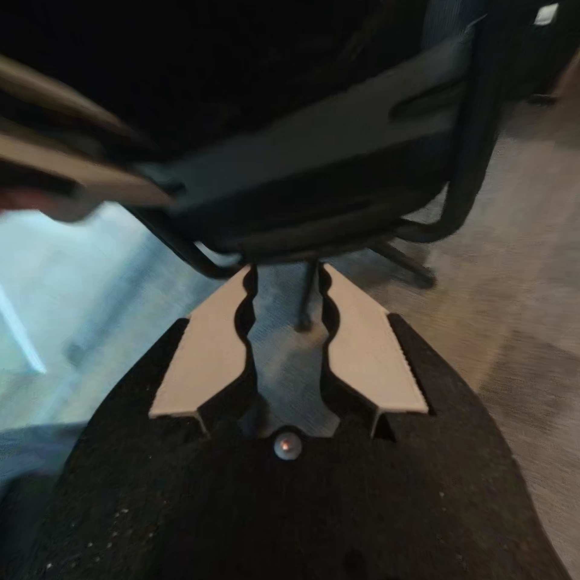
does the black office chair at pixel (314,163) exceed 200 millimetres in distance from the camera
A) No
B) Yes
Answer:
B
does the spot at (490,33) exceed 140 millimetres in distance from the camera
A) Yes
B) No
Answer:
A
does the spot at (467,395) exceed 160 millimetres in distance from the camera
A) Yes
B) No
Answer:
B
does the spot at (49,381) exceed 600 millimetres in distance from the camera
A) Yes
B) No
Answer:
A
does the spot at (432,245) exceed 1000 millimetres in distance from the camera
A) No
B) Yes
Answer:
A
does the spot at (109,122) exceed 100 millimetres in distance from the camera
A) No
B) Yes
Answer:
B
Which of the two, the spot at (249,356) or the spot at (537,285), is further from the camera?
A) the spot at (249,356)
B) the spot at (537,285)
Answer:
B
